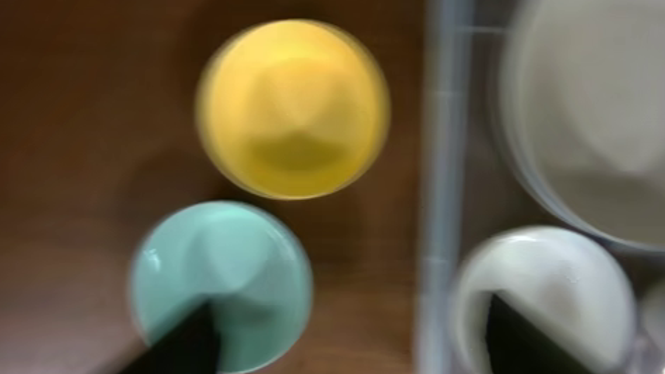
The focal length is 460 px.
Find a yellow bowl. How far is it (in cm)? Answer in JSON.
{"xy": [291, 92], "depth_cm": 34.9}
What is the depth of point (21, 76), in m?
0.35
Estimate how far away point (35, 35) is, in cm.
34.8
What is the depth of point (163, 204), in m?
0.35
